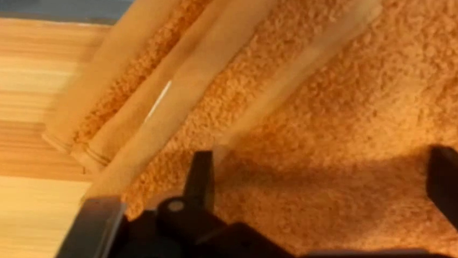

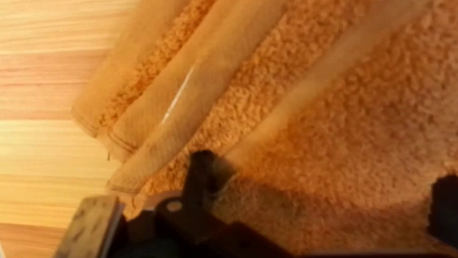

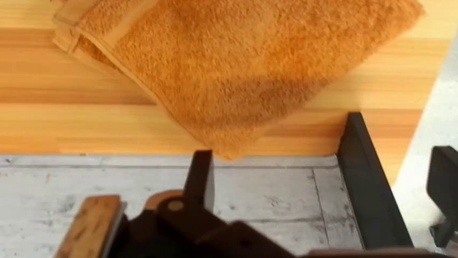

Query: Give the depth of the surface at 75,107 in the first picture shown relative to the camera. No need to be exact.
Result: 169mm
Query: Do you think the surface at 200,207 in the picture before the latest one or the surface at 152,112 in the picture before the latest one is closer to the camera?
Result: The surface at 200,207 in the picture before the latest one
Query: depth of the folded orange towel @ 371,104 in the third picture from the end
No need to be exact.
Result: 138mm
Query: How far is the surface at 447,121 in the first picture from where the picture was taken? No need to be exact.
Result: 138mm
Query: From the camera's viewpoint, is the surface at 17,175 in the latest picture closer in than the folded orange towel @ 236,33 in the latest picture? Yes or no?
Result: No
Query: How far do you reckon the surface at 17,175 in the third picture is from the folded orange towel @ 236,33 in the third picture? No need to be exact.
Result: 193mm
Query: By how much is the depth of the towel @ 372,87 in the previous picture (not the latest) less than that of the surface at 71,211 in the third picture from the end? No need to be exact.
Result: 75mm
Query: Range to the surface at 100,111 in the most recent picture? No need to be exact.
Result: 296mm
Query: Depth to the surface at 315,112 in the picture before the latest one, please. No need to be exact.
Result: 139mm
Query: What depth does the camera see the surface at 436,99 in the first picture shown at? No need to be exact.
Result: 136mm
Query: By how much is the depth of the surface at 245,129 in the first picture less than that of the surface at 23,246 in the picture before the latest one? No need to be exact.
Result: 73mm
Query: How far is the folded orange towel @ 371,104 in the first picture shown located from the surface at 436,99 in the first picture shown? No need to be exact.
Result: 23mm
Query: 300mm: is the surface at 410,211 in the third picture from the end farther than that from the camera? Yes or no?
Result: No
